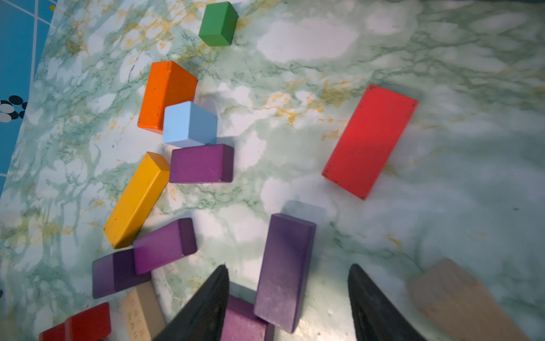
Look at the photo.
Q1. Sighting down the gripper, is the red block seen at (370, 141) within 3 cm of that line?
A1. no

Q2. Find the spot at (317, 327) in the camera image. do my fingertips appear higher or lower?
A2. higher

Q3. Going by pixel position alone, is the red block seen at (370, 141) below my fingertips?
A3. no

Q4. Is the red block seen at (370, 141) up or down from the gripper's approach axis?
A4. up

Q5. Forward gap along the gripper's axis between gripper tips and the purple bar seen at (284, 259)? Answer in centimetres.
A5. 2.0 cm

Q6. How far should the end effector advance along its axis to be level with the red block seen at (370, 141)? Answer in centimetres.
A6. 4.5 cm

